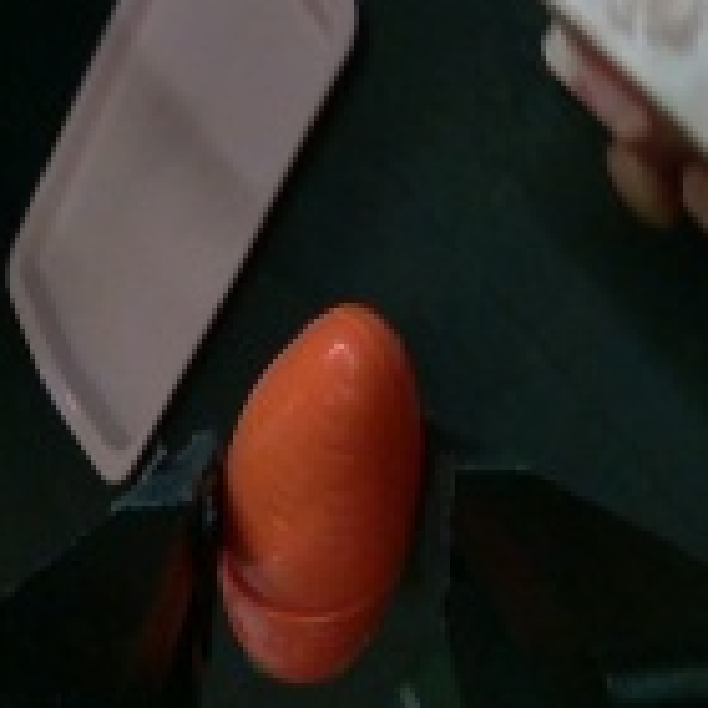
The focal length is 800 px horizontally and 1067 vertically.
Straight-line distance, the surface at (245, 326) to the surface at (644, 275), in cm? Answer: around 18.4 cm
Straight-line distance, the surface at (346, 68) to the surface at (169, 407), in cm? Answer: around 15.6 cm
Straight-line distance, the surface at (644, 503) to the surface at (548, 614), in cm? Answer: around 21.4 cm
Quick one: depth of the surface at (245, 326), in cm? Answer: around 39.1 cm
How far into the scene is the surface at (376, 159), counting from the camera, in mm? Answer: around 374 mm
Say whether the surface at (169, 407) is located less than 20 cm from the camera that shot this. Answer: no
